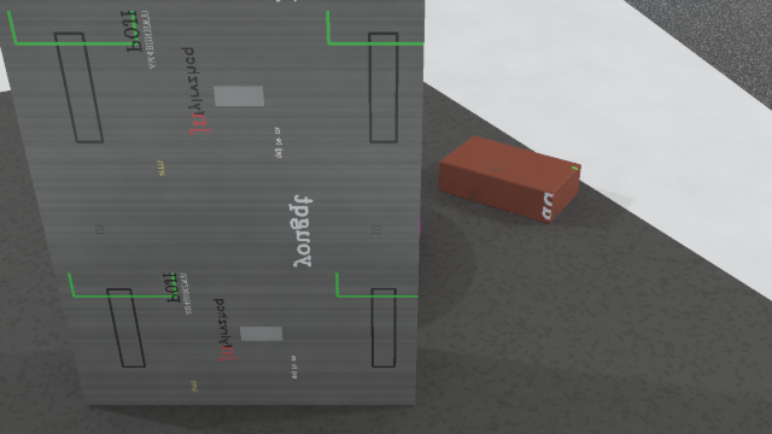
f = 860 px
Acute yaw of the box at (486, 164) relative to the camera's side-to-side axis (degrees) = 33
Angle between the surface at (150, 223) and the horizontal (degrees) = 90
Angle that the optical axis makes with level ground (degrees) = 31
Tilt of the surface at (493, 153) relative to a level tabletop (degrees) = 0
